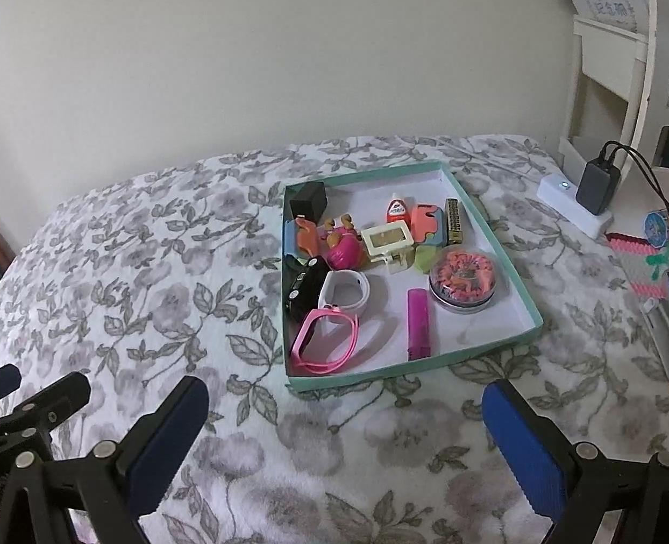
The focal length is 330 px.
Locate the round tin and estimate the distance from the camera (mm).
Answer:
(464, 281), 300 mm

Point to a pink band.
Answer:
(326, 340)

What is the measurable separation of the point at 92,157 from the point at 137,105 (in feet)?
0.765

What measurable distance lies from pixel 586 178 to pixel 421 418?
353 mm

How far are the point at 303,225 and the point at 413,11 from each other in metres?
0.432

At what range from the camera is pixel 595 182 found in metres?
0.307

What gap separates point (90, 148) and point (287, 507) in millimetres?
912

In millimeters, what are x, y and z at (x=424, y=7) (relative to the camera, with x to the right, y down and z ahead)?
(149, -457, 420)

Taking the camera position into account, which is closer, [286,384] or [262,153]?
[286,384]

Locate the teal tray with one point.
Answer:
[487,344]

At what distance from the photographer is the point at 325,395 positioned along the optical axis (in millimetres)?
271

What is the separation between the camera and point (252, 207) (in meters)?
0.481

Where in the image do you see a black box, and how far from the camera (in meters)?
(308, 200), 0.396 meters

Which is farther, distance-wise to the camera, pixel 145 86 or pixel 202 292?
pixel 145 86

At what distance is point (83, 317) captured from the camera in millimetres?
383

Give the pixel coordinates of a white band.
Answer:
(348,292)

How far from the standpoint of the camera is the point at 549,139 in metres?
0.546

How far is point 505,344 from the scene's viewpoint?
0.252 m

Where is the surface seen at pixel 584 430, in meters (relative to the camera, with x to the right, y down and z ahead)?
(0.214, 0.134, 0.198)

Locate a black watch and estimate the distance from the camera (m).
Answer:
[307,283], 0.319 m

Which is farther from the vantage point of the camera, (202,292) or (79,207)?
(79,207)

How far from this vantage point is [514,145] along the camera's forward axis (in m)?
0.517

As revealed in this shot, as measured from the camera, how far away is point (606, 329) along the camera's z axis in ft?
0.839
